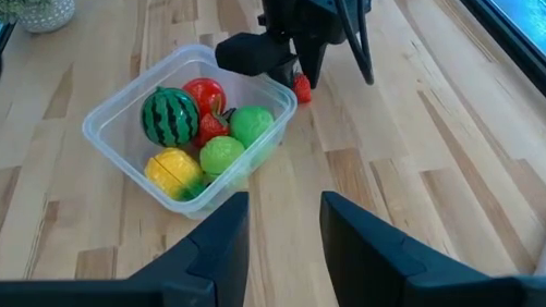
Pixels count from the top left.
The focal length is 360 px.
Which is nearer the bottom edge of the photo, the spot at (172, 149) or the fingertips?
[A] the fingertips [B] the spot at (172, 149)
[A] the fingertips
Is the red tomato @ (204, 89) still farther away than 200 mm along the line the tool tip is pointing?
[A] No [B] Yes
[B] Yes
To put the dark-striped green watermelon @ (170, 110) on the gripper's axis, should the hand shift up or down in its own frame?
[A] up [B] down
[B] down
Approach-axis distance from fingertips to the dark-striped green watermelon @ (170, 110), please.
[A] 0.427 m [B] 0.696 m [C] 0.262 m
[C] 0.262 m
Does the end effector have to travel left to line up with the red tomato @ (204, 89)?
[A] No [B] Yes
[B] Yes
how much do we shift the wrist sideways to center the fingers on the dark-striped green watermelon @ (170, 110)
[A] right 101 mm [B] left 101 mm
[B] left 101 mm
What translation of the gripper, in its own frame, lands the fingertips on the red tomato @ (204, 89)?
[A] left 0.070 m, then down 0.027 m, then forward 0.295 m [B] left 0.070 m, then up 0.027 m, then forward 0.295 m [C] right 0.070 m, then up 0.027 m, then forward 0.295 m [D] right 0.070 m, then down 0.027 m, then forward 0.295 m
[A] left 0.070 m, then down 0.027 m, then forward 0.295 m
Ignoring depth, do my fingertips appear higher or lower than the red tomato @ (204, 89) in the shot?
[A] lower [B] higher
[A] lower
